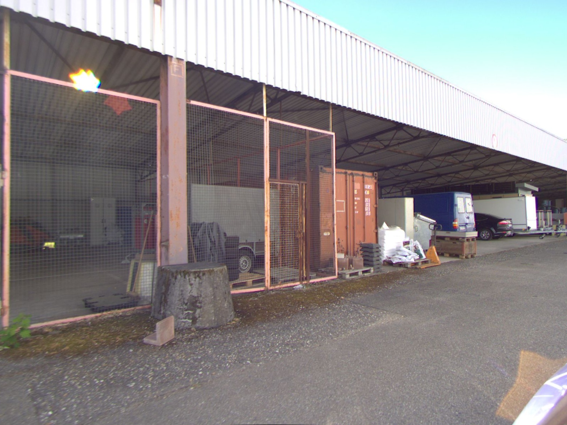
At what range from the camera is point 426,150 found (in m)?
21.3

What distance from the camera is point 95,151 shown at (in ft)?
52.7

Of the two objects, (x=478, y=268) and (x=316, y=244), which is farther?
(x=478, y=268)

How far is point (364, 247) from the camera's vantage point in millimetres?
8973

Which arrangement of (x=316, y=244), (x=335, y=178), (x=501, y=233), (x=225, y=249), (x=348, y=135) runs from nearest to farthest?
1. (x=225, y=249)
2. (x=335, y=178)
3. (x=316, y=244)
4. (x=348, y=135)
5. (x=501, y=233)

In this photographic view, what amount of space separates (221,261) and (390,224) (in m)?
7.20

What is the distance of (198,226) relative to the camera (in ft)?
20.9

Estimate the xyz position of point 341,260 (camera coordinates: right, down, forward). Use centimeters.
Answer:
(137, 110, 837)

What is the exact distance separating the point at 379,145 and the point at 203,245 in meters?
14.7

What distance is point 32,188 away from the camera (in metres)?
15.9

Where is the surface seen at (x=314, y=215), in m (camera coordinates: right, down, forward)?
(0.76, 0.07, 8.72)

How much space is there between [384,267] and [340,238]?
53.7 inches

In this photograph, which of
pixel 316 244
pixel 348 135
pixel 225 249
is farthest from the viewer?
pixel 348 135

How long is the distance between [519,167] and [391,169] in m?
12.7

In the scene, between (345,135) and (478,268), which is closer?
(478,268)

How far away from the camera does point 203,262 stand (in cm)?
629

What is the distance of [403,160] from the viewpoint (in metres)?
23.9

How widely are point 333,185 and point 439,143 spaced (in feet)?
44.7

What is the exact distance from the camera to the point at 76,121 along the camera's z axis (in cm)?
1205

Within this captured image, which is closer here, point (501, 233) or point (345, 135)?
point (345, 135)

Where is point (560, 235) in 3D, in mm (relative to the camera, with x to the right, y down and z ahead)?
(16621, 1318, 21635)

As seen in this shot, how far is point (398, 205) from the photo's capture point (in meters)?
12.3

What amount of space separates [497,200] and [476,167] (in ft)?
22.4
